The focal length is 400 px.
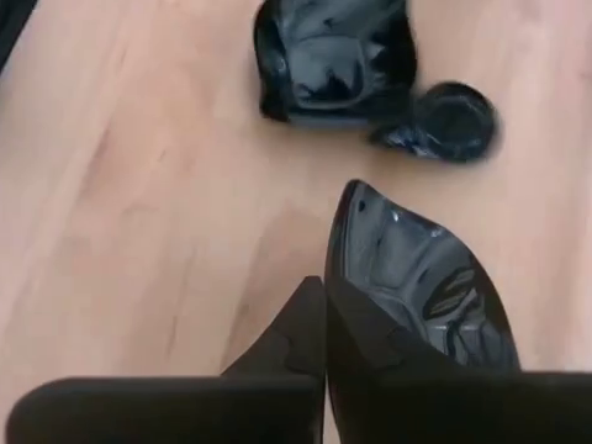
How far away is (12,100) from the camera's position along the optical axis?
188 millimetres

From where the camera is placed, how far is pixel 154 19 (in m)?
0.210

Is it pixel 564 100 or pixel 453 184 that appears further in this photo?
pixel 564 100

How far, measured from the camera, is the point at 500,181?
0.237 m

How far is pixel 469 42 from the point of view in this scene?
0.822 ft

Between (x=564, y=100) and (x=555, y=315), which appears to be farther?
(x=564, y=100)

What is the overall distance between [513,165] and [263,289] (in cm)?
16.7

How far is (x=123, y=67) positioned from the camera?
20.2cm

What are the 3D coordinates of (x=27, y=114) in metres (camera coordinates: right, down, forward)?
(-0.129, -0.052, 0.188)

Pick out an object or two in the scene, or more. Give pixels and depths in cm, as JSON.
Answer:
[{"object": "glossy black teardrop mini plate", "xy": [418, 290], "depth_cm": 15.5}, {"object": "square black plate", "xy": [333, 62], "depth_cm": 19.8}, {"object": "small teardrop plate", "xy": [450, 121], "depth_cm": 22.8}]

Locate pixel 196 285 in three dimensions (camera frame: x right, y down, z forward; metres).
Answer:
(-0.048, 0.030, 0.191)

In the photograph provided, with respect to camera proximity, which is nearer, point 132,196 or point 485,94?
point 132,196

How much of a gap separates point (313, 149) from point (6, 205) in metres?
0.150

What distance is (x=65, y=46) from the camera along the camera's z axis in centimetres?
19.8

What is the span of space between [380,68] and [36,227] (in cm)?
18.3

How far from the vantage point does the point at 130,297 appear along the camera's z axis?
7.22 inches

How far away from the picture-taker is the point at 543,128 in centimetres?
25.1

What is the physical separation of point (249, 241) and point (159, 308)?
0.175 feet
